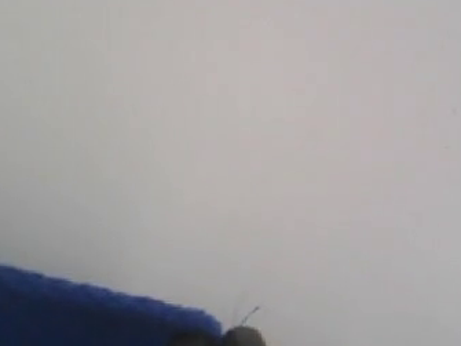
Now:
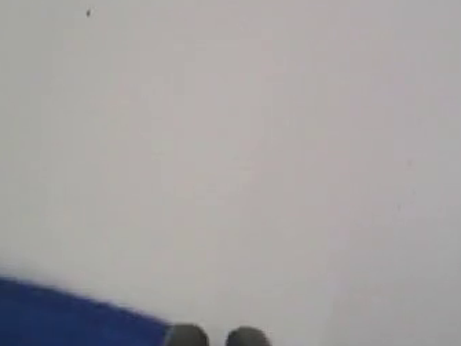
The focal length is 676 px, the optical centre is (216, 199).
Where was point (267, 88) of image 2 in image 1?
[314, 47]
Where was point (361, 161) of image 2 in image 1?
[402, 107]
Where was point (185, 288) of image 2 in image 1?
[246, 211]
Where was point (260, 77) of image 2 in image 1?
[307, 38]
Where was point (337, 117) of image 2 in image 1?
[378, 71]
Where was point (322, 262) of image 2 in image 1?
[372, 191]
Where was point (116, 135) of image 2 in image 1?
[180, 84]
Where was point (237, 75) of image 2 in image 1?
[286, 36]
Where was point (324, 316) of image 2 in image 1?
[376, 237]
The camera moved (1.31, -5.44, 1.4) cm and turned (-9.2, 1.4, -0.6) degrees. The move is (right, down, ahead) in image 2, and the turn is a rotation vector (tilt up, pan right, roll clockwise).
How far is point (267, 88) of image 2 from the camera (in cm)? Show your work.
Match in image 1: (314, 47)
Lens distortion: small
Without the rotation = (314, 47) rotated by (9.2, -1.4, 0.6) degrees = (304, -71)
Shift in y = -71 - 88 = -159 px
Pixels from centre = -71 - 199 = -270 px
Depth = (focal length * move down - pixels from centre * move ahead) / shift = (676 * (-5.44) - (-270) * 1.4) / (-159) = (-3677.44 - (-378)) / (-159) = -3299.44 / (-159) = 20.8 cm
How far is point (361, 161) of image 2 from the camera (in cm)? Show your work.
Match in image 1: (402, 107)
Lens distortion: small
Without the rotation = (402, 107) rotated by (9.2, -1.4, 0.6) degrees = (392, -4)
Shift in y = -4 - 161 = -165 px
Pixels from centre = -4 - 199 = -203 px
Depth = (focal length * move down - pixels from centre * move ahead) / shift = (676 * (-5.44) - (-203) * 1.4) / (-165) = (-3677.44 - (-284.2)) / (-165) = -3393.24 / (-165) = 20.6 cm
